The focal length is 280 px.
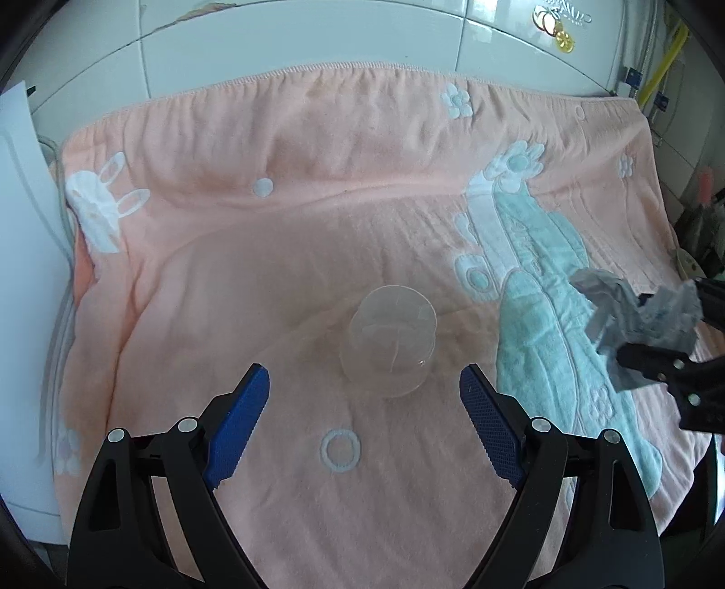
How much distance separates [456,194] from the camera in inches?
12.48

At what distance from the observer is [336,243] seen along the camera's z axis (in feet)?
0.808

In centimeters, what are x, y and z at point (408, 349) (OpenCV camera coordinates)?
(2.3, 3.0, 14.4)

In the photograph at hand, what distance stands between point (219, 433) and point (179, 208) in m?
0.248

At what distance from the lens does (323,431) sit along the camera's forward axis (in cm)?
15.2

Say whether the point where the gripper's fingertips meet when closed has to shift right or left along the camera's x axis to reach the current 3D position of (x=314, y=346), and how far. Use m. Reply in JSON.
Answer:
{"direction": "left", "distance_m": 0.034}

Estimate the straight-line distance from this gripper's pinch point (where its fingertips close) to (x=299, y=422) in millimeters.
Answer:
64

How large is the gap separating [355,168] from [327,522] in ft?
0.945

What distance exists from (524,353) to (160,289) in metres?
0.310

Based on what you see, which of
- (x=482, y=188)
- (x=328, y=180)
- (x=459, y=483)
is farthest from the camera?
(x=482, y=188)

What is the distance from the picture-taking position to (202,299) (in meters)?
0.198

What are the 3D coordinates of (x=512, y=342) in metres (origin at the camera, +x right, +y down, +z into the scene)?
(0.117, 0.040, 0.198)

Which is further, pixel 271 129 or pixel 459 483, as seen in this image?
pixel 271 129

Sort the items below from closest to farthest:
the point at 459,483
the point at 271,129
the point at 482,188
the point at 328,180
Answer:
the point at 459,483, the point at 271,129, the point at 328,180, the point at 482,188

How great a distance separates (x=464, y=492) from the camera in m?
0.131

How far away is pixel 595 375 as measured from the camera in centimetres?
18.0

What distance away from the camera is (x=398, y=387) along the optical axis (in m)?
0.173

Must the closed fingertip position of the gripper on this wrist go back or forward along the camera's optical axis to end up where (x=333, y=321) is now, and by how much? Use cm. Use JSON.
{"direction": "forward", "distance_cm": 6.8}

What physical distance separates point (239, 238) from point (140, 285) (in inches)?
4.25

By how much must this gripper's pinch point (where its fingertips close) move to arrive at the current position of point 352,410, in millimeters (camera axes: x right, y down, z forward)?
(-7, 38, 31)

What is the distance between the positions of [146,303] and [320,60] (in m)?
0.268

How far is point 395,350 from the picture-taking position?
0.470 feet

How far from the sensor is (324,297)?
0.210m

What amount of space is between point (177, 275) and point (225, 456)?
200 mm

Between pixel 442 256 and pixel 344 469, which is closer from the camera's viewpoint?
pixel 344 469

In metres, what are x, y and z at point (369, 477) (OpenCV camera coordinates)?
(0.003, 0.108, 0.137)
